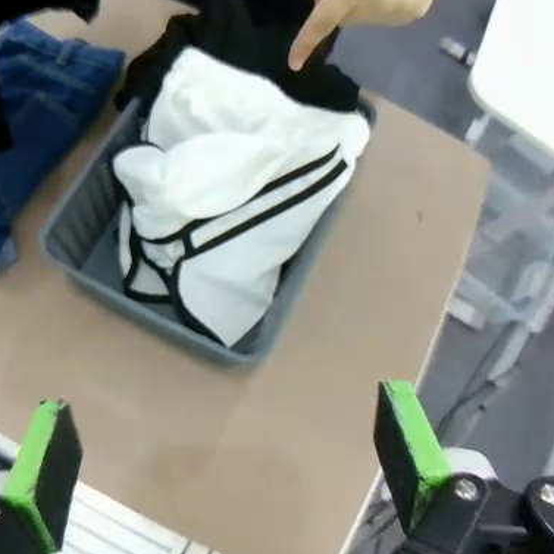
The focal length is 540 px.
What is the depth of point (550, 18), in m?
0.846
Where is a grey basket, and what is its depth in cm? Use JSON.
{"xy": [80, 232], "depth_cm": 51.4}
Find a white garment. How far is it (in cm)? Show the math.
Position in the image: (240, 166)
Edges: (145, 142), (304, 241)
Span in pixels = √((304 - 145)² + (241 - 142)²) = 187 px
True span ≈ 17.5 cm
Depth = focal length · true span / span in pixels = 540 · 17.5 / 187 = 50.5 cm
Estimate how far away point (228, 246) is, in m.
0.504
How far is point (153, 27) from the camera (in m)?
0.677
